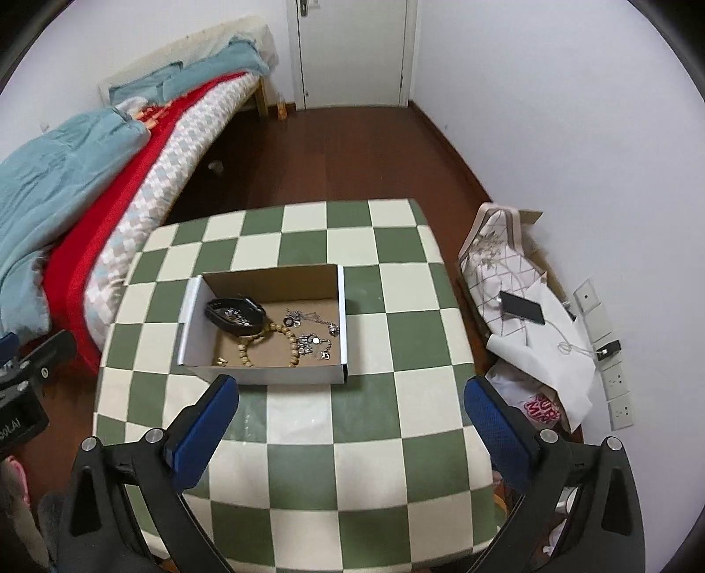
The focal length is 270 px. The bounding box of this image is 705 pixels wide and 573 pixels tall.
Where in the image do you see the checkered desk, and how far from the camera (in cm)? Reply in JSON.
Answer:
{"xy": [397, 335], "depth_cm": 34.3}

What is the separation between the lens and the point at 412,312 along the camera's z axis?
1.185 feet

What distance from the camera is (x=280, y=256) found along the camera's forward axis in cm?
41.1

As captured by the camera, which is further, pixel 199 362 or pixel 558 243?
pixel 558 243

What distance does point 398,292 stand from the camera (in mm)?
377

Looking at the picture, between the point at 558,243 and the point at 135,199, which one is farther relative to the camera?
the point at 558,243

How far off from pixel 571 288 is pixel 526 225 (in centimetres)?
25.3

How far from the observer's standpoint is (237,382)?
296 millimetres

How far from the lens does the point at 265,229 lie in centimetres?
44.3

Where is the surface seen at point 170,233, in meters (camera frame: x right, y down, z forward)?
(-0.362, -0.133, 0.448)

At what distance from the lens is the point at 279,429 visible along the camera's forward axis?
28.1 cm

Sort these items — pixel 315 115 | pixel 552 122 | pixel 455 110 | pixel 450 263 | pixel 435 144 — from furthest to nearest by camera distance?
pixel 315 115, pixel 435 144, pixel 455 110, pixel 450 263, pixel 552 122

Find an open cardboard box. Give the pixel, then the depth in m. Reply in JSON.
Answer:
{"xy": [265, 375], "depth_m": 0.270}

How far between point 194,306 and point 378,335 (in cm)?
23.2

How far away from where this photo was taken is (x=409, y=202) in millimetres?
483

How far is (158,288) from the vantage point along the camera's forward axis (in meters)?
0.381

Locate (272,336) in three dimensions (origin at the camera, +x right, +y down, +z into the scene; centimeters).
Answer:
(-10.2, 4.8, 34.0)

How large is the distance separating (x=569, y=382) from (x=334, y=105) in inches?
93.77

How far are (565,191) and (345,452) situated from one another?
92.0cm
